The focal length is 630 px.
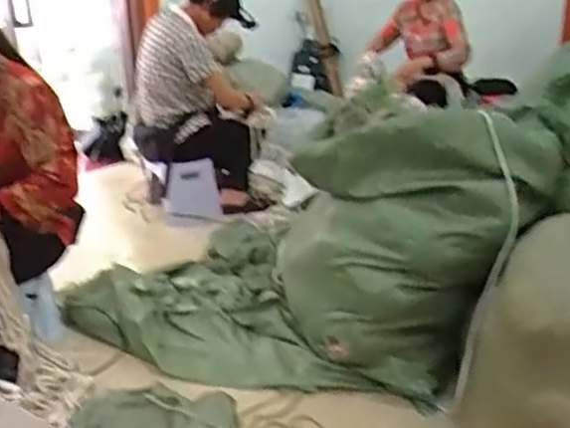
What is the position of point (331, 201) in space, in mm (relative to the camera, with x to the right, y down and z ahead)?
(115, -31, 1562)

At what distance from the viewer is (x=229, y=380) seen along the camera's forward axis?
1.56 m

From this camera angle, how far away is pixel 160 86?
2.58 metres

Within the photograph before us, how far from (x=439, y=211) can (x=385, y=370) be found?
0.39 metres

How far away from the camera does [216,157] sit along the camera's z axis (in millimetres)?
2810

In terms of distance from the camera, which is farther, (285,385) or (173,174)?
(173,174)

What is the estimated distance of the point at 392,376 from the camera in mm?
1477

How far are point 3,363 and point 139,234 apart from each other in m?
1.25

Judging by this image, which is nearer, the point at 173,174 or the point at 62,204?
the point at 62,204

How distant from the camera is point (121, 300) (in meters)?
1.81

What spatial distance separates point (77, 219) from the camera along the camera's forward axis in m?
1.82

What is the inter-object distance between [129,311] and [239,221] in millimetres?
868

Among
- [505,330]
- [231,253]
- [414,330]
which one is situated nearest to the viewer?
[505,330]

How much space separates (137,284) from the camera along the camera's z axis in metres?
1.97

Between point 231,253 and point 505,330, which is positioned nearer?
point 505,330

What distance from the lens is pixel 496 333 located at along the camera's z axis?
1.28 m

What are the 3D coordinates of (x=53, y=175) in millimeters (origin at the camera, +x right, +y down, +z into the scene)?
(-565, -93, 1530)

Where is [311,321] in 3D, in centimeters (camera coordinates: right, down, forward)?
(6.8, 27.3, 160.5)

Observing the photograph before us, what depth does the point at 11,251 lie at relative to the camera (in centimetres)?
158.4

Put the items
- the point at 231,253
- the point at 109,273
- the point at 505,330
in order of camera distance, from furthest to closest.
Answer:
the point at 231,253 > the point at 109,273 > the point at 505,330

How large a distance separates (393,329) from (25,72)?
3.546ft

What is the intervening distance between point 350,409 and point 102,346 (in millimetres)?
725

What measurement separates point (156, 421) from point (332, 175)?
0.68 m
